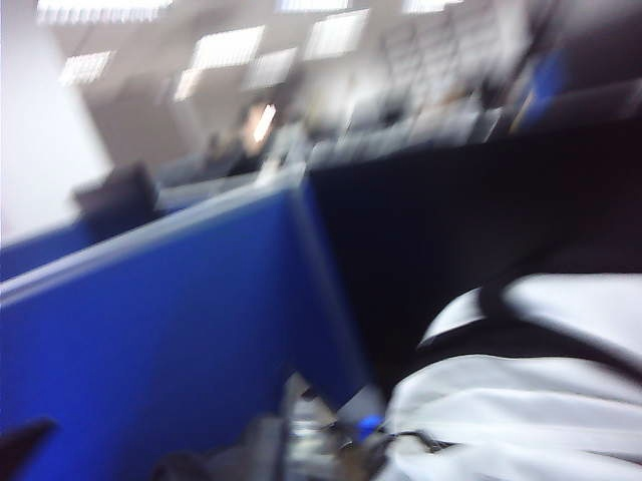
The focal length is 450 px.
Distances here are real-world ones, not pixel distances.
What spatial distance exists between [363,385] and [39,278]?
61.1 centimetres

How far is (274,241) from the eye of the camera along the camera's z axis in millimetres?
799

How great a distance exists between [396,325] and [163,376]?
0.38m

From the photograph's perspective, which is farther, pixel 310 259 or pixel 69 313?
pixel 310 259

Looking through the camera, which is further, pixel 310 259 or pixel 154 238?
pixel 310 259

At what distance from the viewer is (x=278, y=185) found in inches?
31.82

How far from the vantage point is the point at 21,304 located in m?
0.57

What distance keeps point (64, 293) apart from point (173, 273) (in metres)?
0.14

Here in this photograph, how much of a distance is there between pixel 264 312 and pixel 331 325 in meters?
0.15

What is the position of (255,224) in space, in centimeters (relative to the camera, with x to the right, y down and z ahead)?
(-12.2, -2.4, 77.6)

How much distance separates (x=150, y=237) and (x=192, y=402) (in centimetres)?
26.1

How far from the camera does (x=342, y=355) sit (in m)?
0.90

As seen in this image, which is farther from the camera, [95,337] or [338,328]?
[338,328]

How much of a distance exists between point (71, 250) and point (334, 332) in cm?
59.8

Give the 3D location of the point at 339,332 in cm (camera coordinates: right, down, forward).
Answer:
(2.5, 18.3, 89.2)

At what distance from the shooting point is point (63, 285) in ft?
1.97

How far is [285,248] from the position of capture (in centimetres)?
81.4

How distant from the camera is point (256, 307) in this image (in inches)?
30.57

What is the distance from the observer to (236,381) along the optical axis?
0.75 m

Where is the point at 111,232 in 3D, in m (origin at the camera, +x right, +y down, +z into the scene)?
(-0.478, -0.014, 1.019)

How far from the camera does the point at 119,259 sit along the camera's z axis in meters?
0.64
